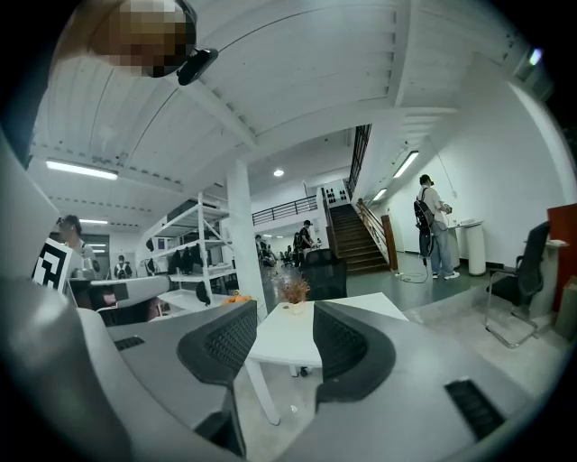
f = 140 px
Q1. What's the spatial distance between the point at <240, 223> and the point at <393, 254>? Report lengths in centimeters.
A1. Somewhere around 319.2cm.

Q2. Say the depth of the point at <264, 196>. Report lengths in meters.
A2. Maybe 7.867m.

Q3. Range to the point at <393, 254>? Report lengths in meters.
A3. It's 2.592m away.

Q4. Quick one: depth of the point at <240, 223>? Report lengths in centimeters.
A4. Around 170.5cm.

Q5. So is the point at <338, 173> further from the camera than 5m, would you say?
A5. Yep

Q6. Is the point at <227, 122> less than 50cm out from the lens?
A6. Nope

